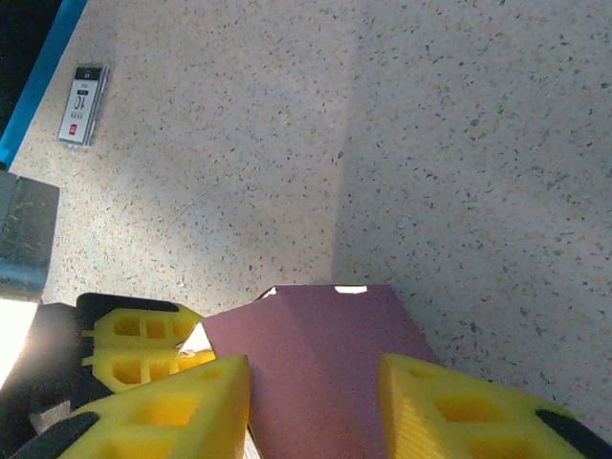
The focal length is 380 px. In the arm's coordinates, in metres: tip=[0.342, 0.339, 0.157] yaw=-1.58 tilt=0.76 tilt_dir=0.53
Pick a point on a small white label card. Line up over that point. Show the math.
Small white label card: at (81, 103)
Where the gripper would land: (412, 332)
Gap right in the picture: about -0.331 m
Gap up in the picture: about 0.224 m
Picture right, in the arm's axes = (cos(yaw), sin(yaw)) = (cos(-1.58), sin(-1.58)) = (-0.009, -1.000)
Picture up, in the arm's axes = (-sin(yaw), cos(yaw)) = (1.000, -0.009)
Move = gap right * picture right + gap up * picture up = -0.331 * (-0.009, -1.000) + 0.224 * (1.000, -0.009) = (0.227, 0.329) m
Target = tip + move = (0.342, 0.339) + (0.227, 0.329) = (0.569, 0.668) m
Distance to move = sqrt(0.227^2 + 0.329^2) = 0.400 m
Already lined up (within 0.02 m)? 0.400 >= 0.02, so no
